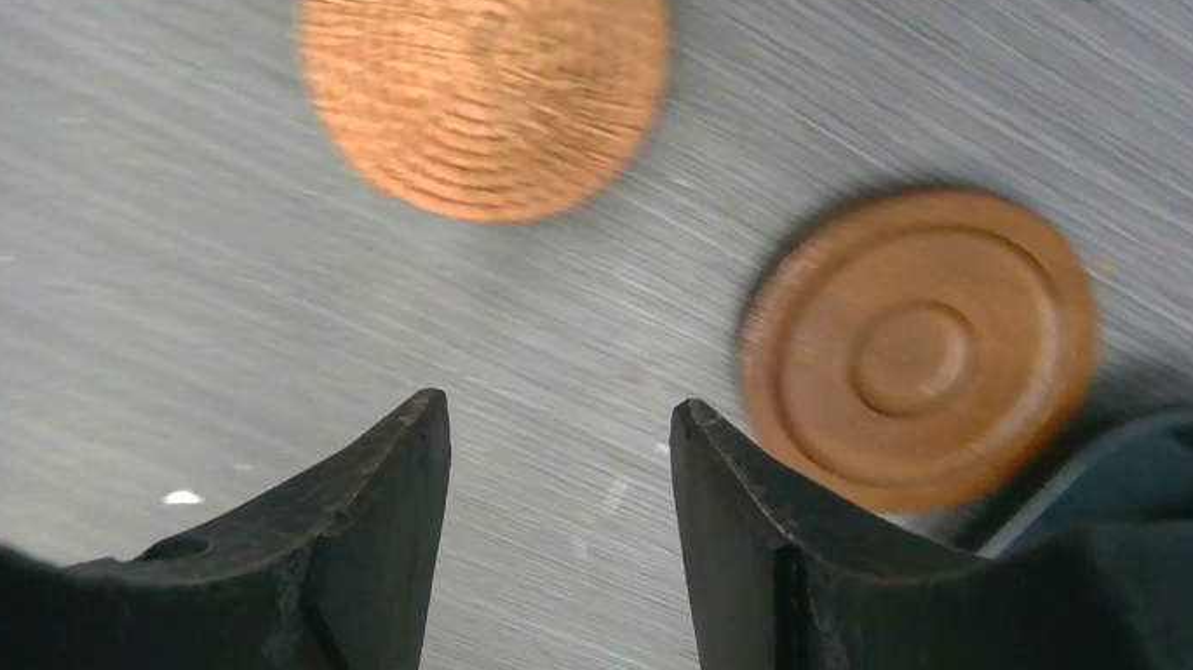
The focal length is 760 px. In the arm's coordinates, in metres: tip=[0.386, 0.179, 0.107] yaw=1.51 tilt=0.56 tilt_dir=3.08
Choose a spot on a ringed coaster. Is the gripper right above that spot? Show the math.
Ringed coaster: pixel (486, 26)
Where the gripper would land: (562, 286)
Offset right in the image ≈ -0.020 m
Offset up in the image ≈ 0.075 m
Image right, in the arm's axes = (cos(yaw), sin(yaw)) = (cos(1.51), sin(1.51)) = (0.061, 0.998)
Image up, in the arm's axes = (-sin(yaw), cos(yaw)) = (-0.998, 0.061)
Move = offset right × image right + offset up × image up = -0.020 × (0.061, 0.998) + 0.075 × (-0.998, 0.061) = (-0.076, -0.015) m
Goal = tip + move = (0.386, 0.179) + (-0.076, -0.015) = (0.310, 0.164) m
Length of the move = √((-0.076)² + (-0.015)²) = 0.077 m
Lined up (within 0.02 m)? 0.077 ≥ 0.02, so no
